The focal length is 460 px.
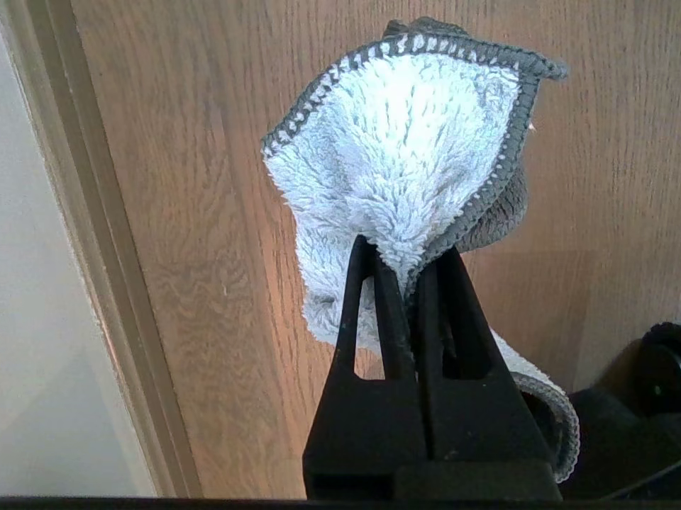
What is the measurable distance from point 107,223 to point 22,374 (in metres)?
0.150

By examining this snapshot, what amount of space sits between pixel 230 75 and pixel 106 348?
29.2cm

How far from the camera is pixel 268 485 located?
64.9 cm

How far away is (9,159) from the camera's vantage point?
1.174 feet

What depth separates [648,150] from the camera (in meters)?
0.446

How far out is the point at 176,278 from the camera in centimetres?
51.7

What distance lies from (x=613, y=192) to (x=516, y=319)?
0.565 ft

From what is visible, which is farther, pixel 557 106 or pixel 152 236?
pixel 152 236

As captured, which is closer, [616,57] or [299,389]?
[616,57]

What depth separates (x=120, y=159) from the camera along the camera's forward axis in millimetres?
464

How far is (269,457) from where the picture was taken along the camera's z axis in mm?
625

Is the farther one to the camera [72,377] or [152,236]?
[152,236]

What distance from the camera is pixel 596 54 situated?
41.5 centimetres

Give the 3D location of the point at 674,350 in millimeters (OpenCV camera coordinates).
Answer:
(343, 98, 461)

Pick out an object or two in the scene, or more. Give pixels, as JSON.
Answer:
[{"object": "fluffy pale cloth", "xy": [399, 155]}]

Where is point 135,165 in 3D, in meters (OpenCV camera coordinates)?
(-0.201, -0.088, 0.466)

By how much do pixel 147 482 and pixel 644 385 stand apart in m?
0.574

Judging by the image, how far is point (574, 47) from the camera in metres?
0.413
